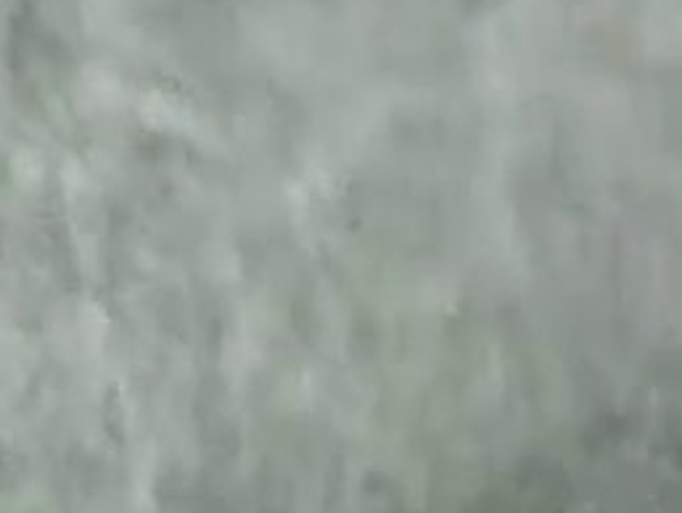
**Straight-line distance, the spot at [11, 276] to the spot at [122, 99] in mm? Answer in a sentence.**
My estimate is 26 millimeters.

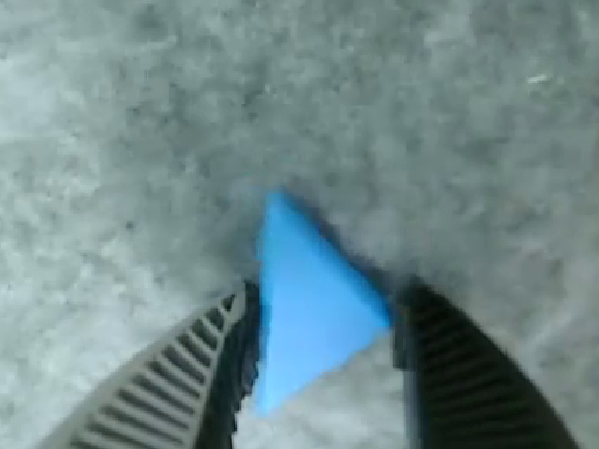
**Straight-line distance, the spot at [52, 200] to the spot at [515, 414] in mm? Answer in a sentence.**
My estimate is 83 millimeters.

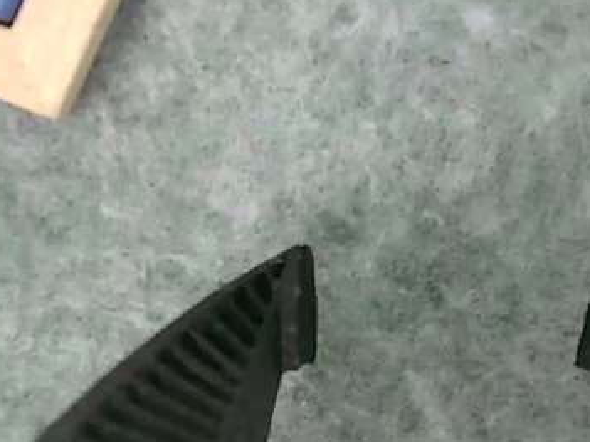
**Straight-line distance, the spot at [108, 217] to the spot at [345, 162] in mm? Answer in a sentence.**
My estimate is 40 millimeters.

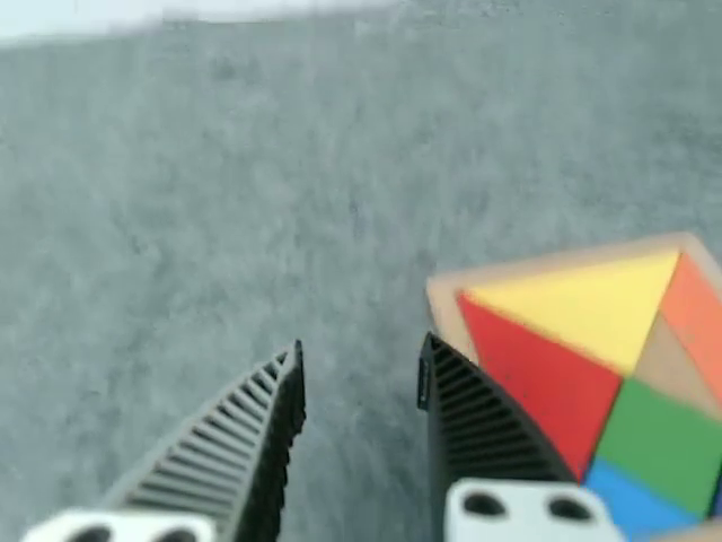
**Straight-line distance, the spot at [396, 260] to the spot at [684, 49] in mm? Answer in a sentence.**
My estimate is 208 millimeters.

